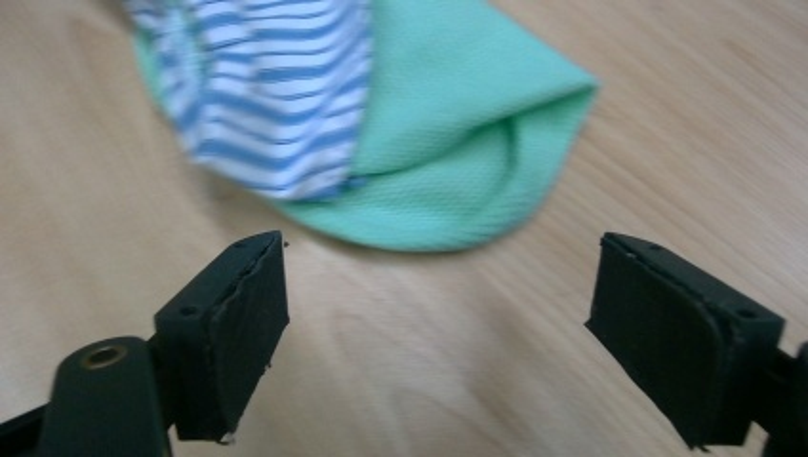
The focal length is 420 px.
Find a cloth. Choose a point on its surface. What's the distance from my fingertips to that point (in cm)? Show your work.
Where the fingertips would meet: pixel (435, 260), depth ≈ 11.2 cm
Cloth: pixel (481, 99), depth ≈ 13.9 cm
Forward = object depth - fingertip depth = 13.9 - 11.2 = 2.7 cm
Right of the fingertips ≈ 1.8 cm
Down from the fingertips ≈ -5.2 cm
Total distance = sqrt(forward^2 + right^2 + down^2) = sqrt(2.7^2 + 1.8^2 + (-5.2)^2) = 6.1 cm
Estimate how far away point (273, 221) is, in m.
0.133
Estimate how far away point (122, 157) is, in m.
0.137
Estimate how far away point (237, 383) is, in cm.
7.1
